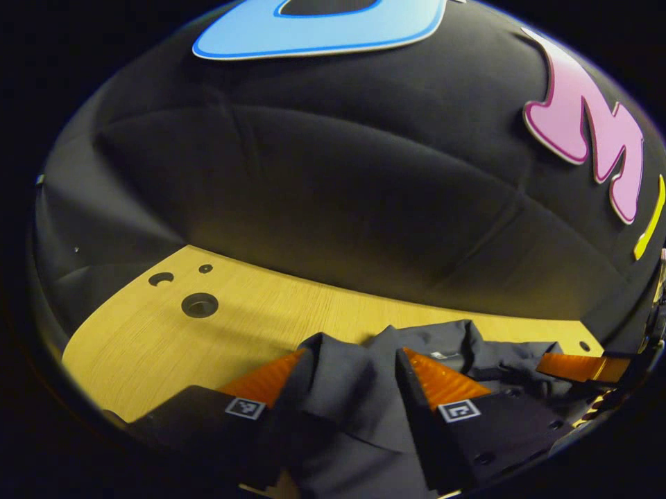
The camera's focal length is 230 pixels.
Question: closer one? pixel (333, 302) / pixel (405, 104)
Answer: Pixel (405, 104) is in front.

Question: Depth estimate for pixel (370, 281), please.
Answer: Roughly 317 millimetres.

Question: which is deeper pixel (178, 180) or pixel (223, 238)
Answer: Pixel (223, 238) is further.

